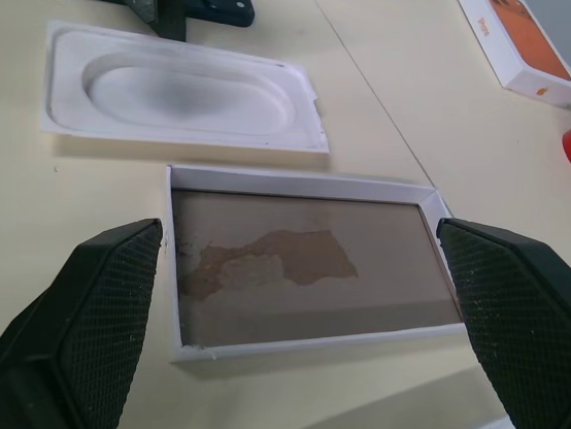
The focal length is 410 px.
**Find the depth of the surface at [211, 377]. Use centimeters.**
17.5 cm

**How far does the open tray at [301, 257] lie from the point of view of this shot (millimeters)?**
227 mm

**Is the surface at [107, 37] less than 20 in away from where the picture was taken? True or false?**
true

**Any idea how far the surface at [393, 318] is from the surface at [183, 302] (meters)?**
0.116 m

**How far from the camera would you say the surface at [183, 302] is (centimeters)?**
18.8 cm

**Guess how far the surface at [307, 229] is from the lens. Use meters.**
0.238 m

